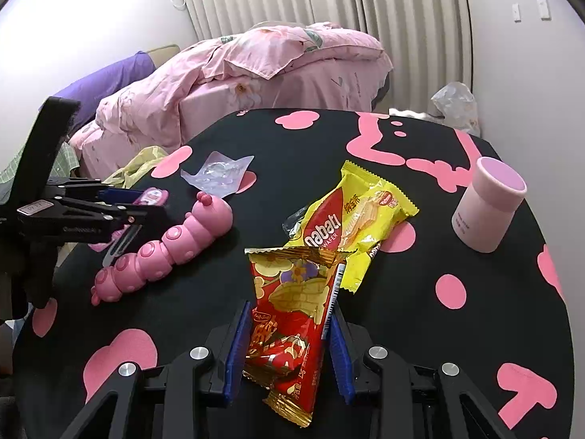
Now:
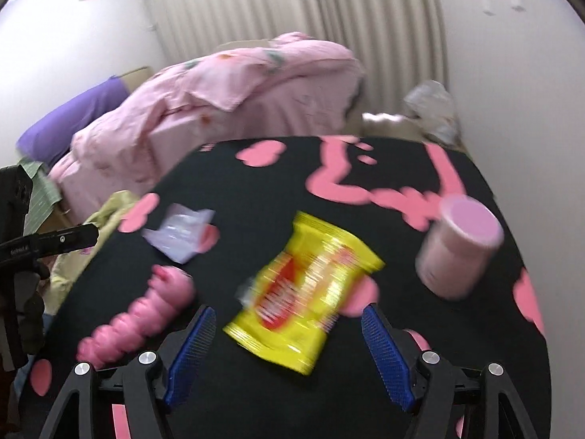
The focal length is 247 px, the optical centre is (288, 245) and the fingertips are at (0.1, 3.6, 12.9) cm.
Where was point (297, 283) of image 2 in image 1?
[343, 219]
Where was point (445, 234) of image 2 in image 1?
[480, 183]
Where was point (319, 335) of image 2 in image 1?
[366, 260]
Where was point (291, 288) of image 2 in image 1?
[338, 223]
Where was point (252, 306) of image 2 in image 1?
[301, 236]
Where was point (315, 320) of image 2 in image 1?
[360, 251]
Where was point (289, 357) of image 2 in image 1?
[340, 277]
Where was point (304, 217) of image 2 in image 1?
[349, 165]
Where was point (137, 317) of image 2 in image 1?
[169, 245]
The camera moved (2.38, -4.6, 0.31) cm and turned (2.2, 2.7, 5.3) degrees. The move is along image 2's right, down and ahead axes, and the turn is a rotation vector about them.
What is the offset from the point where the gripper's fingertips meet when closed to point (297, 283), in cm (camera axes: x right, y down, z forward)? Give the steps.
Same point in image 1: (343, 219)
Lens distortion: small
With the camera's turn undone = (343, 219) rotated by (-2.2, -2.7, -5.3) degrees = (329, 224)
Shift in y = 224 − 283 = -59 px
Pixels from centre = 224 − 245 = -21 px
Depth = (focal length × move down − pixels from centre × move ahead) / shift = (247 × (-4.6) − (-21) × 0.31) / (-59) = (-1136.2 − (-6.51)) / (-59) = -1129.69 / (-59) = 19.1 cm
Right of the camera = (x − centre x) × depth / focal length = (297 − 288) × 19.1 / 247 = 0.7 cm
Down from the camera = (y − centre y) × depth / focal length = (283 − 245) × 19.1 / 247 = 2.9 cm
From the fingertips = (right, down, depth) − fingertips = (0.7, 2.9, 19.1) − (0.1, 3.6, 12.9) = (0.6, -0.7, 6.2) cm
Between the fingers? no
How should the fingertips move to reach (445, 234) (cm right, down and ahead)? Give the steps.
Same point in image 1: (480, 183)
Lens distortion: too large to triangulate
Estimated depth ≈ 14.6 cm
Right of the camera ≈ 10.9 cm
Down from the camera ≈ -0.8 cm
From the fingertips = (right, down, depth) − fingertips = (10.9, -0.8, 14.6) − (0.1, 3.6, 12.9) = (10.8, -4.4, 1.7) cm
Between the fingers? no
